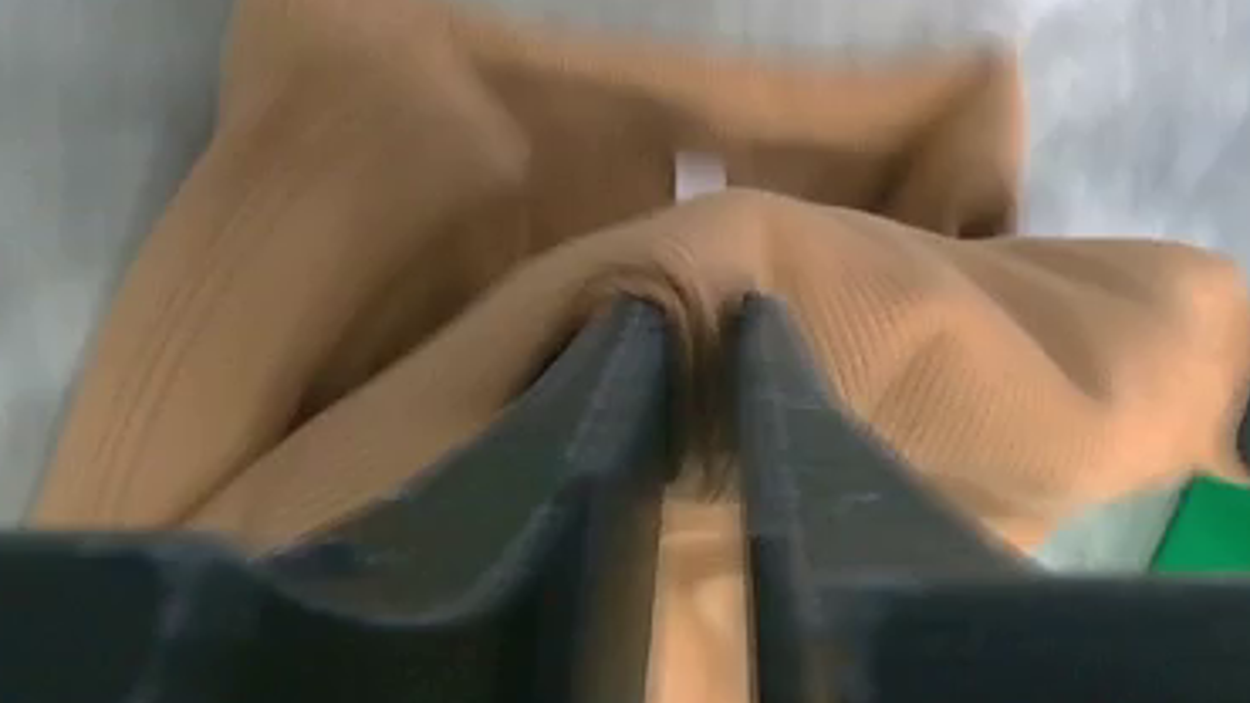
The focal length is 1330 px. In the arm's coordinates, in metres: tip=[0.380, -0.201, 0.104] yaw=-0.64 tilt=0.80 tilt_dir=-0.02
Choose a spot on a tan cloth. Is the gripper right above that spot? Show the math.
Tan cloth: pixel (427, 187)
Going straight down, the gripper lands at: (398, 106)
Offset right in the image ≈ 0.003 m
Offset up in the image ≈ -0.014 m
Image right, in the arm's axes = (cos(yaw), sin(yaw)) = (cos(-0.64), sin(-0.64)) = (0.802, -0.597)
Image up, in the arm's axes = (-sin(yaw), cos(yaw)) = (0.597, 0.802)
Move = offset right · image right + offset up · image up = 0.003 · (0.802, -0.597) + (-0.014) · (0.597, 0.802) = (-0.006, -0.013) m
New position = tip + move = (0.380, -0.201) + (-0.006, -0.013) = (0.374, -0.214) m
Length of the move = √((-0.006)² + (-0.013)²) = 0.014 m
Lined up (within 0.02 m)? 0.014 < 0.02, so yes
